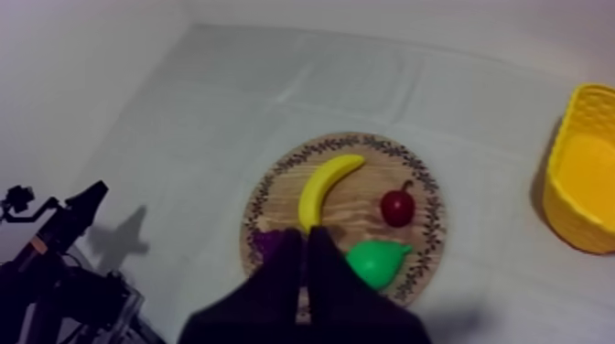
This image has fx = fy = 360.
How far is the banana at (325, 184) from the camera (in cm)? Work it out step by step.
Actual size ≈ 12.2 cm
Edge pixels: (299, 221), (347, 154)
Size in pixels = √((347 - 299)² + (221 - 154)²) = 82 px
Depth = focal length · actual size / size in pixels = 360 · 12.2 / 82 = 53.6 cm
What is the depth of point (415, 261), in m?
0.446
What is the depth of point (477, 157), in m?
0.500
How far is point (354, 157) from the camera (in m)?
0.533
